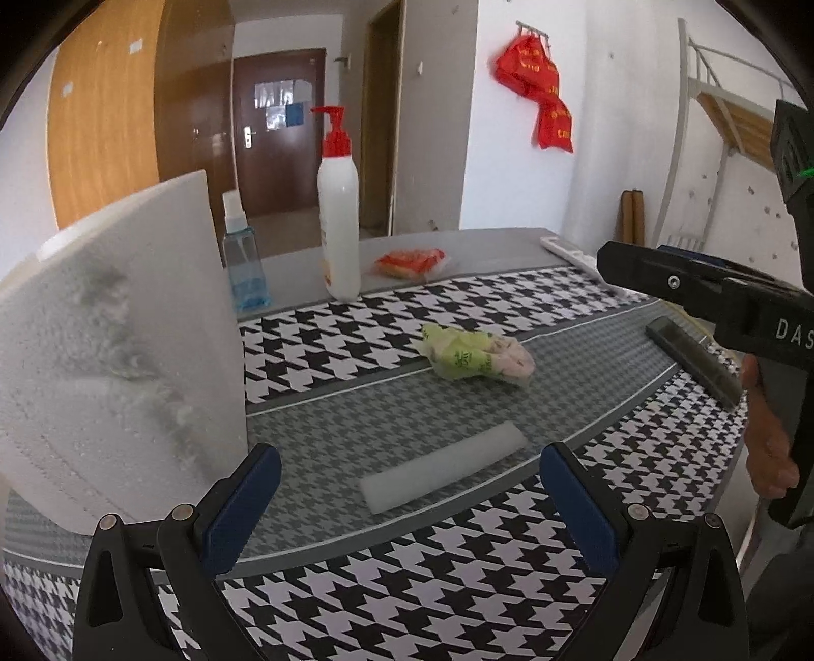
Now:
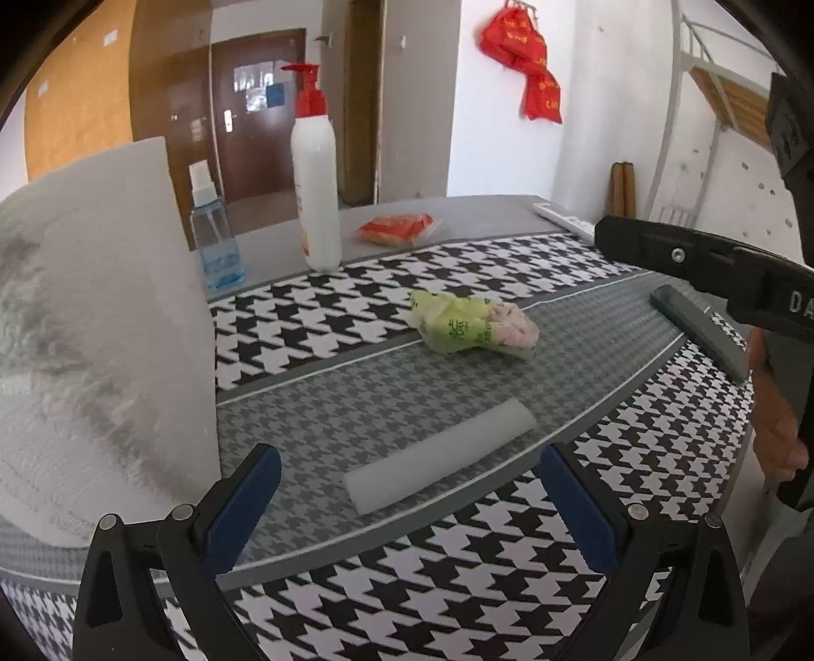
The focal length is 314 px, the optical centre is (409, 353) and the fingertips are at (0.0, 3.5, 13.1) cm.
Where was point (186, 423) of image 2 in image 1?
[225, 430]
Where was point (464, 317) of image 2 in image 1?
[468, 349]
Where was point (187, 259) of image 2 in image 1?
[221, 282]
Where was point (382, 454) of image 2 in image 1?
[393, 464]
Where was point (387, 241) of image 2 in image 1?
[402, 274]
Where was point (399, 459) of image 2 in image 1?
[407, 469]
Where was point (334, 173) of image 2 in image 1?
[357, 211]
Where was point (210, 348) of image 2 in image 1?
[240, 365]
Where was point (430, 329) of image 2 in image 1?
[439, 358]
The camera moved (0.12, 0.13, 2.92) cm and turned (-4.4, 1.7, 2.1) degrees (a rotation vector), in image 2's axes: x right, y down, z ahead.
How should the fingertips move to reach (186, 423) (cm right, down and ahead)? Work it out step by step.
Same point in image 1: (225, 430)
Lens distortion: too large to triangulate
Depth ≈ 11.6 cm
Right of the camera ≈ -10.3 cm
Down from the camera ≈ 3.2 cm
From the fingertips = (right, down, depth) - fingertips = (-10.3, 3.2, 11.6) - (0.0, 3.5, 13.1) = (-10.3, -0.3, -1.5) cm
Between the fingers? no
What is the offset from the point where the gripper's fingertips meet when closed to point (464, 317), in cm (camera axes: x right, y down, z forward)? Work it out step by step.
Same point in image 1: (468, 349)
Lens distortion: small
Without the rotation = (468, 349) rotated by (4.4, -1.7, -2.1) degrees = (458, 323)
Parallax in x = 458 - 464 = -6 px, too small to triangulate
Depth ≈ 19.3 cm
Right of the camera = (x - centre x) * depth / focal length = (464 - 409) * 19.3 / 314 = 3.4 cm
Down from the camera = (y - centre y) * depth / focal length = (317 - 353) * 19.3 / 314 = -2.2 cm
From the fingertips = (right, down, depth) - fingertips = (3.4, -2.2, 19.3) - (0.0, 3.5, 13.1) = (3.4, -5.7, 6.2) cm
Between the fingers? no
